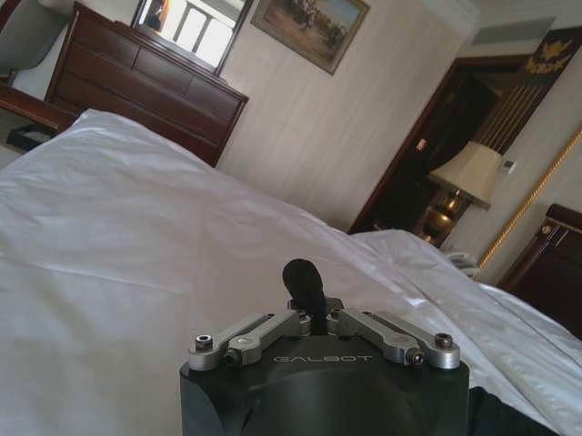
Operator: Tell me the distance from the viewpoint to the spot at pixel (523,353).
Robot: about 86.0 centimeters
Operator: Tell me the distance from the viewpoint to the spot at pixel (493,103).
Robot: about 325.8 centimeters
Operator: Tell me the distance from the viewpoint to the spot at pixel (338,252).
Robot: about 111.9 centimeters
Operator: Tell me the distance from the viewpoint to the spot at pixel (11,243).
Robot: about 40.8 centimeters
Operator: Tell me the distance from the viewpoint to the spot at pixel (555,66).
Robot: about 229.2 centimeters
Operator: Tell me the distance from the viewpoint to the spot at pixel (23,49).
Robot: about 217.4 centimeters
